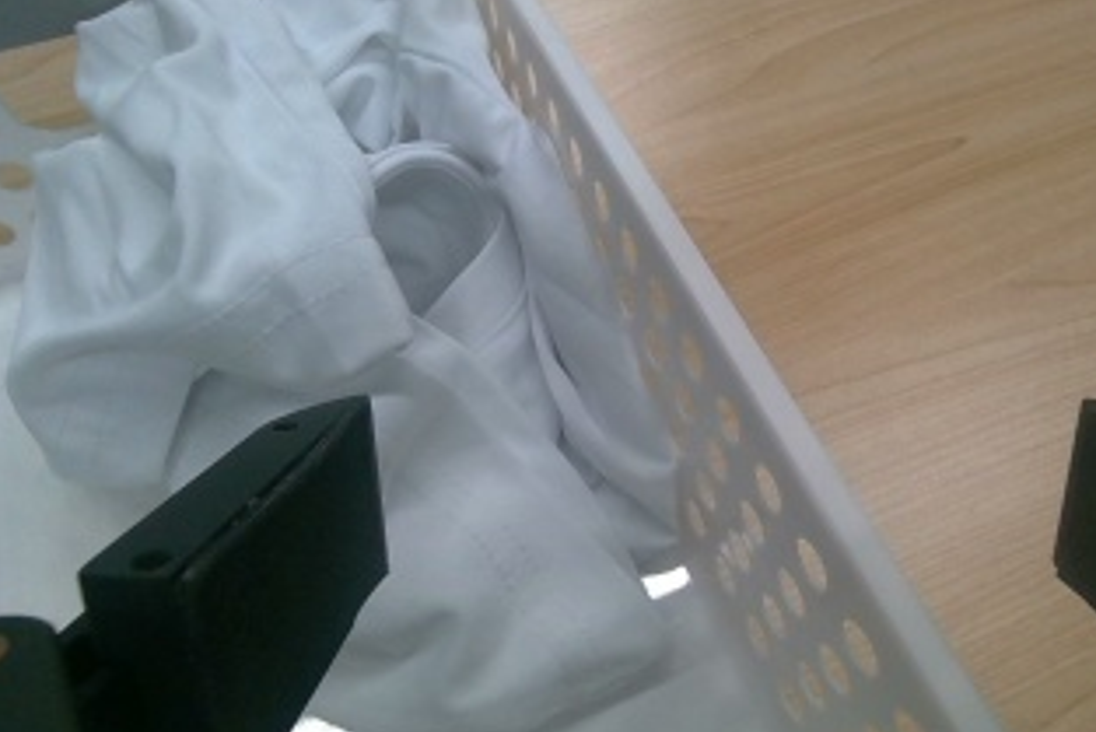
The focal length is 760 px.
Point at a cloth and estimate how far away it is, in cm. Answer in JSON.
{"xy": [264, 250], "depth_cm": 13.3}
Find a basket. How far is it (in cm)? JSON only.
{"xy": [733, 492], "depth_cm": 14.1}
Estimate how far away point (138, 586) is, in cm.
5.8
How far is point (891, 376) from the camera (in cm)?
21.0
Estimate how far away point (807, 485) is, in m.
0.111
